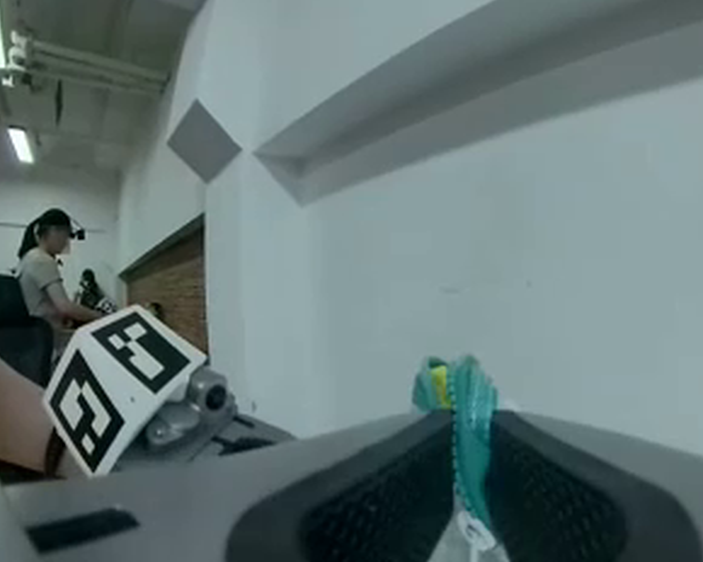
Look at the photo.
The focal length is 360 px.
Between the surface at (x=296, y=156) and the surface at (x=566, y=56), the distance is 33.8 inches.
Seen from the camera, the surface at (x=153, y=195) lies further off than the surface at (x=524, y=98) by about 82.9 inches.
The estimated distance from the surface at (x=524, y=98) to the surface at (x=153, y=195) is 108.9 inches.
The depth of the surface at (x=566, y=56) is 19.3 inches.
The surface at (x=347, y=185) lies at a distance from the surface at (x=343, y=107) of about 8.8 inches.
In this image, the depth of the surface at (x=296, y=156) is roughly 45.6 inches.
